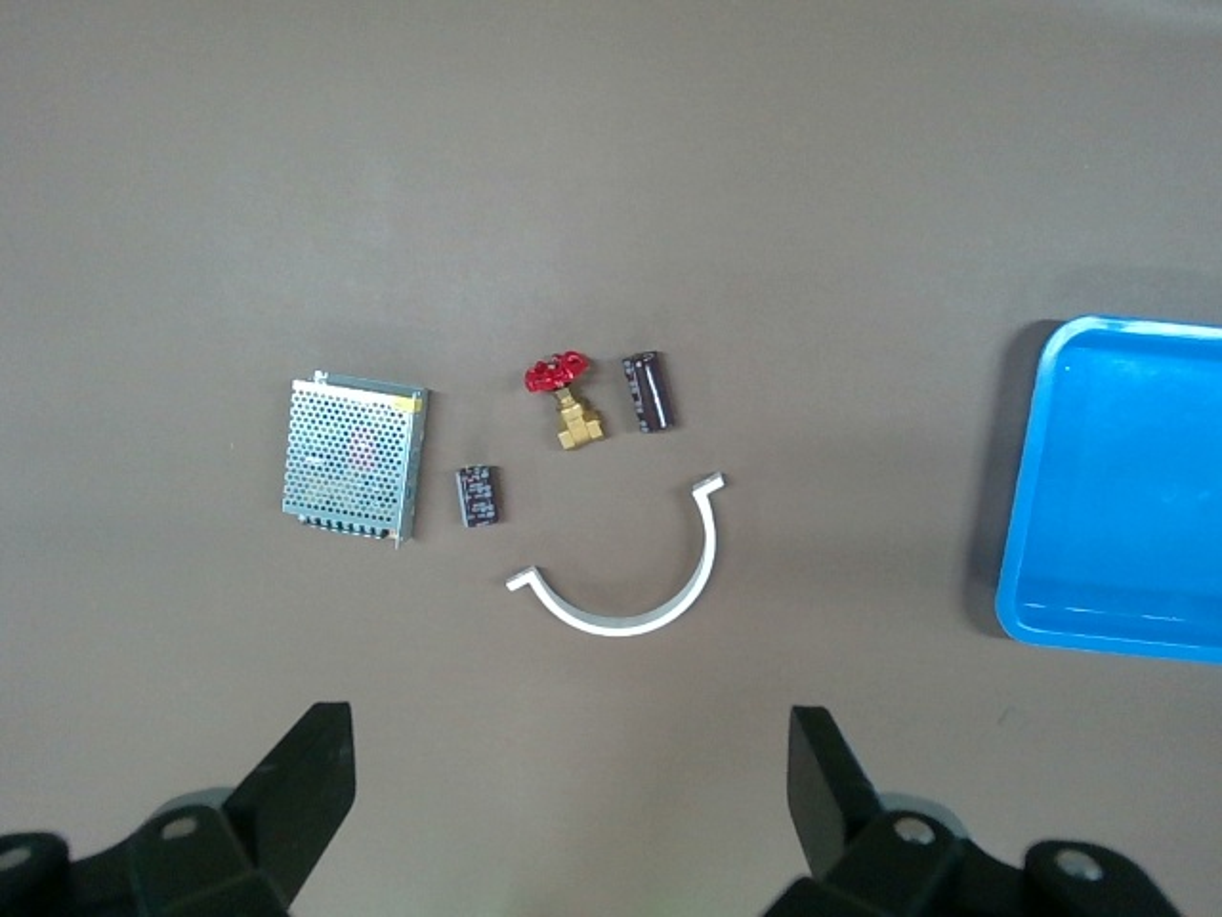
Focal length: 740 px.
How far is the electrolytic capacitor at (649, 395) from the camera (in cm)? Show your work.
Real size ≈ 6.3 cm
Opposite edges: (638, 353), (659, 431)
Apparent size = √((659 − 638)² + (431 − 353)²) = 81 px
Distance from the camera = focal length × real size / apparent size = 740 × 6.3 / 81 = 57.6 cm
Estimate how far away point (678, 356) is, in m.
0.603
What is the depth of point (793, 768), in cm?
14.6
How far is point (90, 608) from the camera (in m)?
0.661
